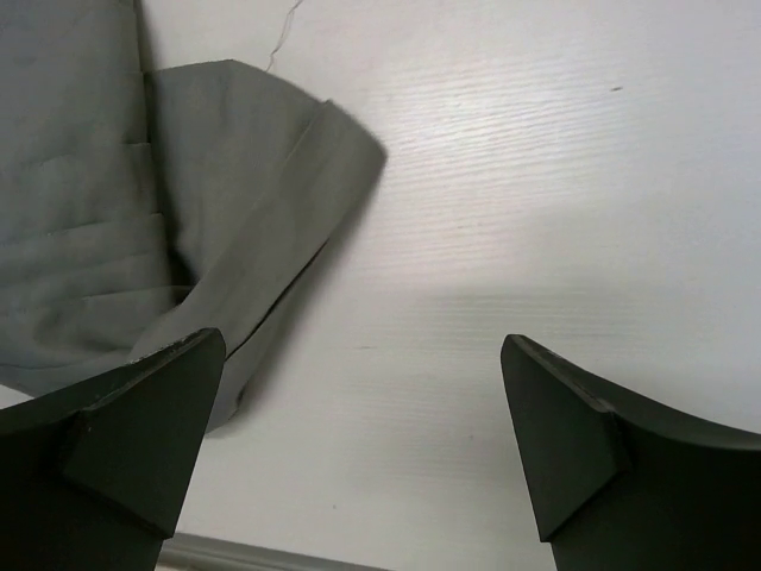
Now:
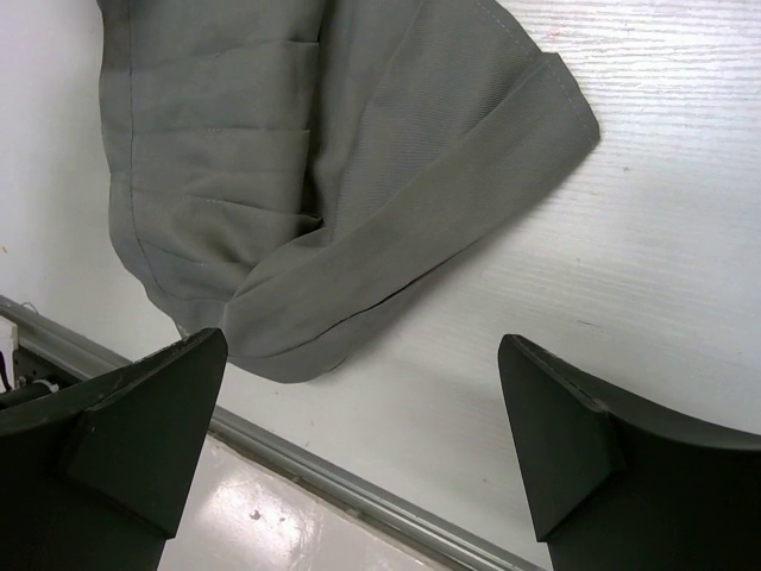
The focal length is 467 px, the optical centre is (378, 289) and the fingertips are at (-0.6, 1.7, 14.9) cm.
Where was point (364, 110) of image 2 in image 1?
[200, 184]
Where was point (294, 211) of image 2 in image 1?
[163, 284]
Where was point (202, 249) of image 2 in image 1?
[72, 350]
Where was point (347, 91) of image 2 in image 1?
[187, 175]
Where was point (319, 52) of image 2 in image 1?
[152, 150]
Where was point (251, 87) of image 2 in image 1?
[92, 187]
